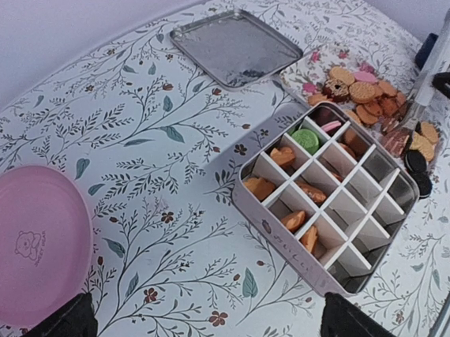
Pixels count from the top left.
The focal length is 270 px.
If a hand at the photo's centre retreats from the round golden cookie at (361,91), does it go left or right?
a. left b. right
a
If the photo were mistakenly rotated 180 degrees and then flipped top-to-bottom, which side of centre would the round golden cookie be on, right or left?
a. right b. left
b
